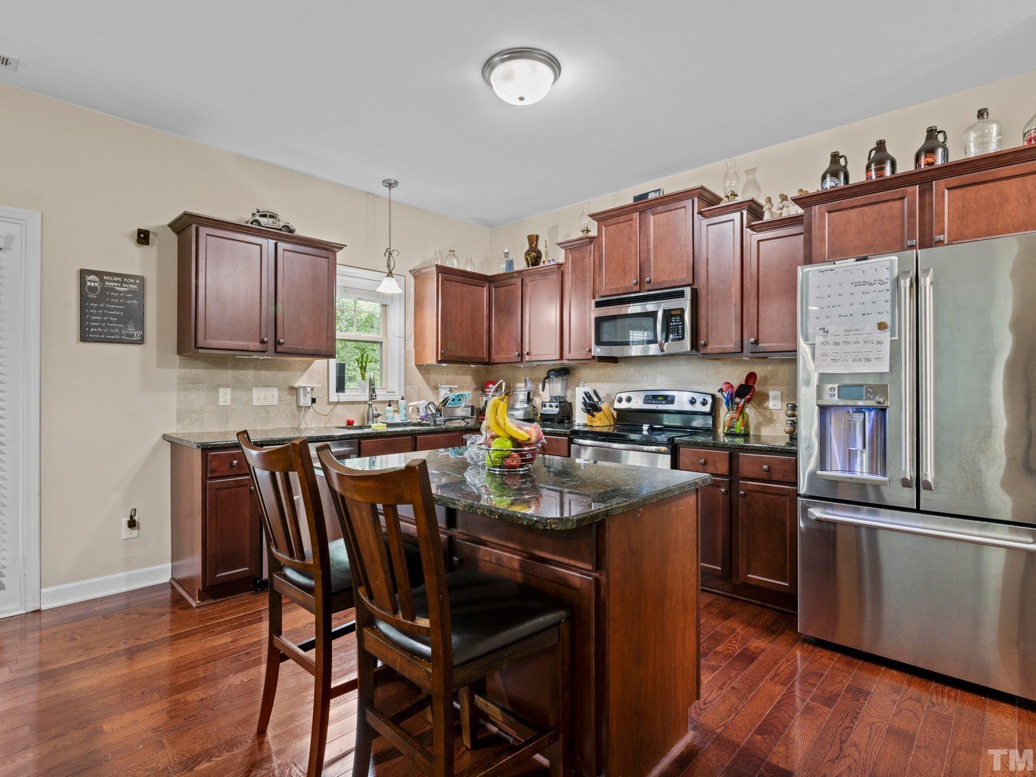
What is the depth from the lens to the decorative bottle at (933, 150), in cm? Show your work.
Opposite edges: (931, 126), (931, 167)
Physical size parallel to the image plane: about 19.7 cm
Size in pixels = 167 - 126 = 41 px
Focal length: about 550 px
Distance = focal length * physical size / size in pixels = 550 * 19.7 / 41 = 264.3 cm
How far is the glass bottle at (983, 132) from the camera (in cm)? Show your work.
Opposite edges: (983, 107), (983, 154)
Physical size parallel to the image plane: about 21.1 cm
Size in pixels = 154 - 107 = 47 px
Distance = focal length * physical size / size in pixels = 550 * 21.1 / 47 = 246.9 cm
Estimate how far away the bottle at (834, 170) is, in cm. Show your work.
Opposite edges: (834, 151), (834, 187)
Physical size parallel to the image plane: about 19.1 cm
Size in pixels = 187 - 151 = 36 px
Distance = focal length * physical size / size in pixels = 550 * 19.1 / 36 = 291.8 cm
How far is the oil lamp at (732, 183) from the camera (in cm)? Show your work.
Opposite edges: (731, 159), (731, 201)
Physical size parallel to the image plane: about 26.9 cm
Size in pixels = 201 - 159 = 42 px
Distance = focal length * physical size / size in pixels = 550 * 26.9 / 42 = 352.3 cm
